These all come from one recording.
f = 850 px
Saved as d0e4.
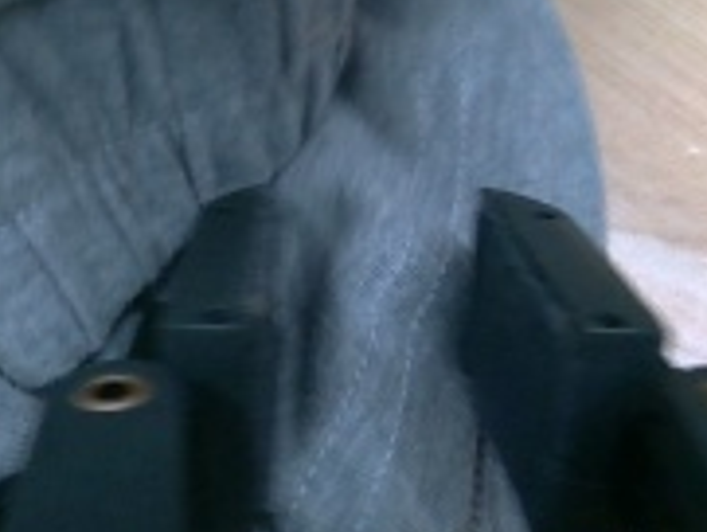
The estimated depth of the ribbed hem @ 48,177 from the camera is 9.6 centimeters.
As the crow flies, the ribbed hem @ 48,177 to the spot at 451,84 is 5.2 centimeters.
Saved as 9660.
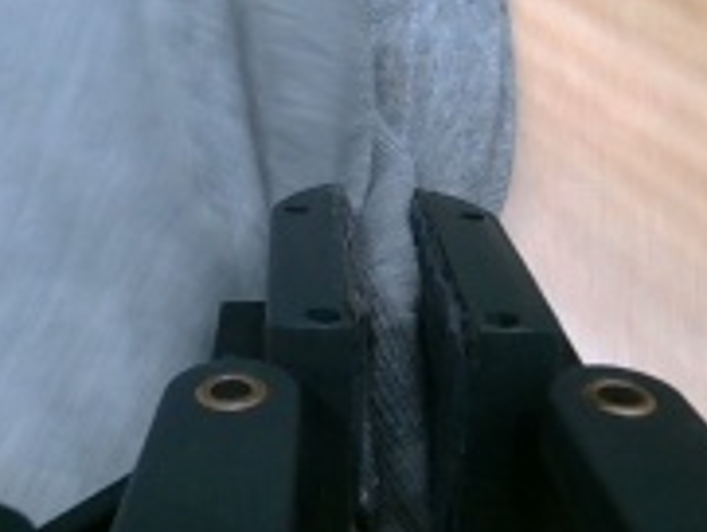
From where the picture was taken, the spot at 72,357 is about 9.5 centimeters away.
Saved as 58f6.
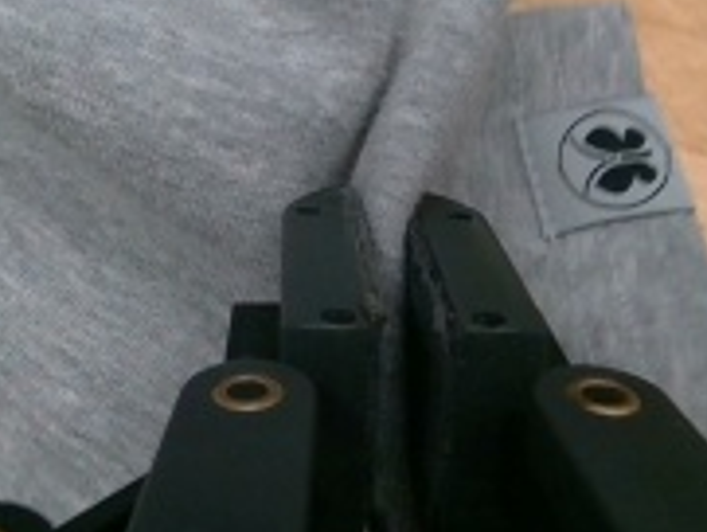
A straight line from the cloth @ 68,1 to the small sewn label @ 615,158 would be 8.4 centimeters long.
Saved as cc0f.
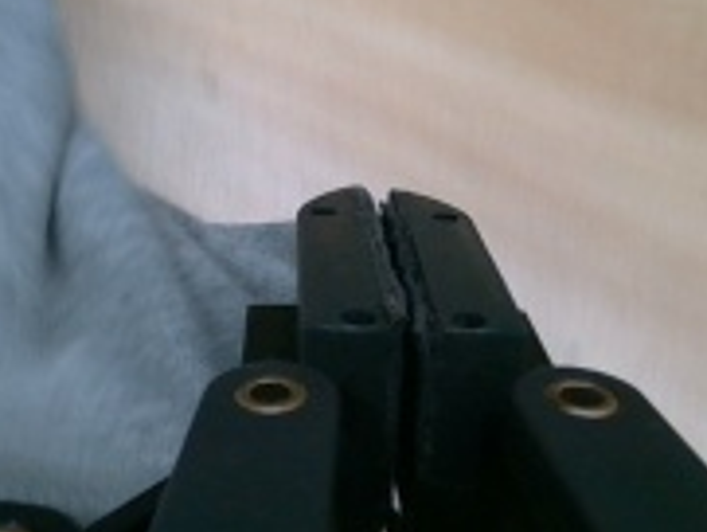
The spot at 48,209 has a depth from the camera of 11.1 centimeters.
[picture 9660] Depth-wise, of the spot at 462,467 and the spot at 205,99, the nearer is the spot at 462,467.
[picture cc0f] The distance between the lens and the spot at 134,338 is 9.9 centimeters.
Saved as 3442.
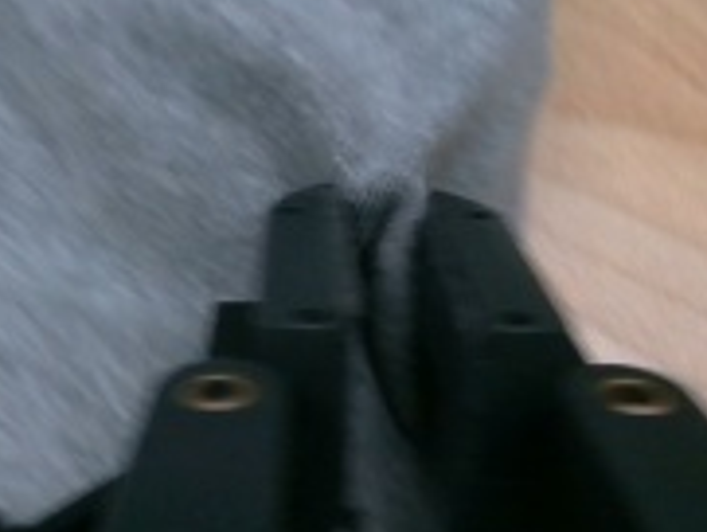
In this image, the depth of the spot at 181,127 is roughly 10.7 centimeters.
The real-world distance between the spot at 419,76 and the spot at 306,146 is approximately 1.9 centimeters.
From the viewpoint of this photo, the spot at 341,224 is 9.3 centimeters away.
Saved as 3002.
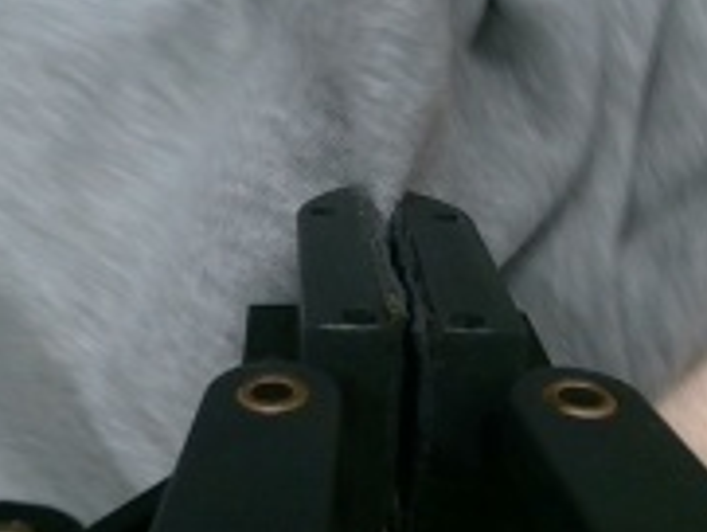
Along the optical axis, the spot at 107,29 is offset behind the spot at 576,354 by 4.7 centimeters.
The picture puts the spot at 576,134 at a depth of 13.1 centimeters.
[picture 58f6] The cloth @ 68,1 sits 12.5 centimeters from the camera.
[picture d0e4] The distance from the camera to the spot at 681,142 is 12.8 centimeters.
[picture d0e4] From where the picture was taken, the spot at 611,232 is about 11.8 centimeters away.
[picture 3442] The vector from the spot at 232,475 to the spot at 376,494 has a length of 3.0 centimeters.
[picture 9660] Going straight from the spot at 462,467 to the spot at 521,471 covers 0.5 centimeters.
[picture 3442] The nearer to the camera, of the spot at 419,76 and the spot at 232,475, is the spot at 232,475.
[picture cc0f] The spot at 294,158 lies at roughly 14.2 centimeters from the camera.
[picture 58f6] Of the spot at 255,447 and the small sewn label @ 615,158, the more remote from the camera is the small sewn label @ 615,158.
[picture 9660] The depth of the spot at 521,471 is 7.8 centimeters.
